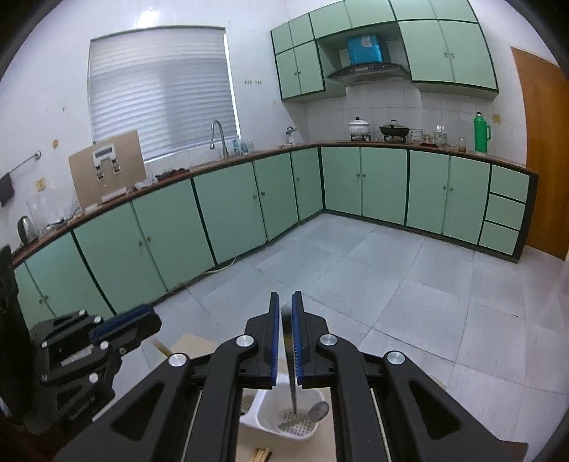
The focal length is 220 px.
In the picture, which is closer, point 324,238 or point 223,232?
point 223,232

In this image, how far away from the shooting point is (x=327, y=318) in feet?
3.68

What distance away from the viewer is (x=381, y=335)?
3.128ft

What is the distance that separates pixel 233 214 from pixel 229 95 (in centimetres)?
134.4

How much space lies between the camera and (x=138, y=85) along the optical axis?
3.966 ft

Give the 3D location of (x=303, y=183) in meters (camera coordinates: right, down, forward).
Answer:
(0.188, -0.582, 2.125)

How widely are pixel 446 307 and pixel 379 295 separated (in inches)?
17.49

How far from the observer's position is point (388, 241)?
174.9 cm

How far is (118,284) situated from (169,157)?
1.16 m

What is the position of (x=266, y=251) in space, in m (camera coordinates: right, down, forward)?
(-0.155, 0.088, 1.872)

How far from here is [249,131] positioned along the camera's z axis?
7.055 feet

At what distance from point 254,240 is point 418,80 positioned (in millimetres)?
2025

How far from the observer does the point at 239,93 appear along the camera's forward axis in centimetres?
192.2

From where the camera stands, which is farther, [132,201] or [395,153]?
[395,153]

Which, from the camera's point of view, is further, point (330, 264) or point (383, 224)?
point (383, 224)

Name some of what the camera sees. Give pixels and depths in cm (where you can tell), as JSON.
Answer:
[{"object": "thin metal handle", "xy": [292, 384]}, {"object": "holder", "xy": [285, 425]}, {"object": "steel spoon", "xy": [313, 414], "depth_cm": 19.5}]

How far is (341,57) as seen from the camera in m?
1.87

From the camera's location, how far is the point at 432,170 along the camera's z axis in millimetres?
1424
